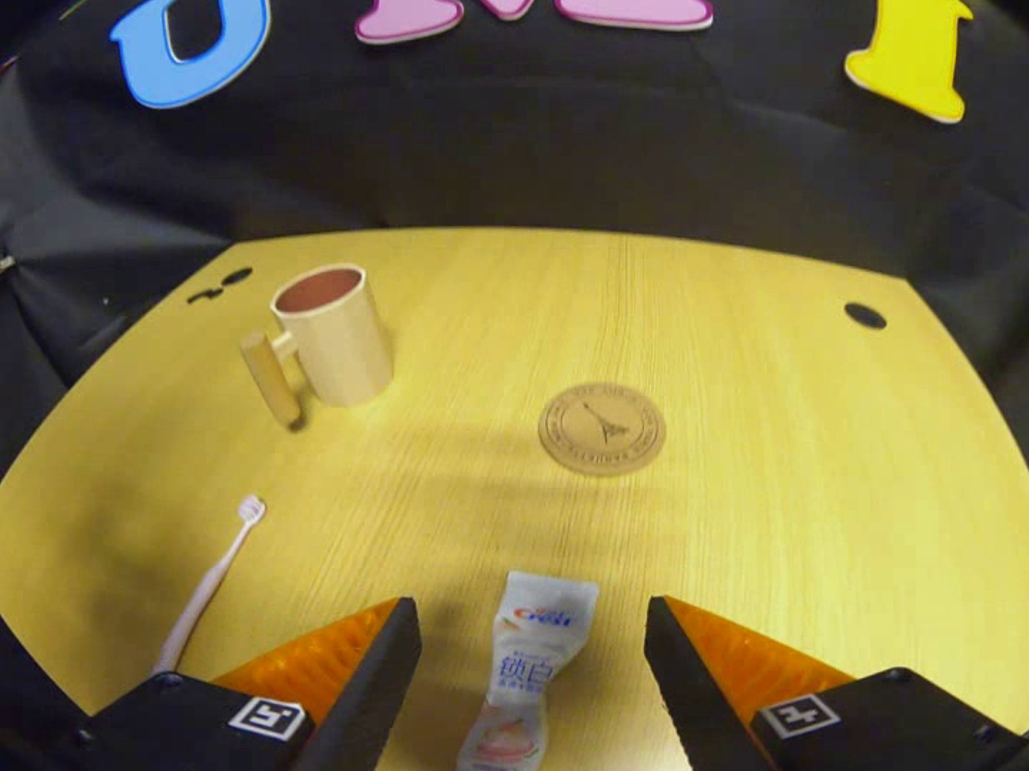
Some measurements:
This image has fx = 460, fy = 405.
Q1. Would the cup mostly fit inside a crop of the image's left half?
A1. Yes

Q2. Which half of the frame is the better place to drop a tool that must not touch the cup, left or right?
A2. Right

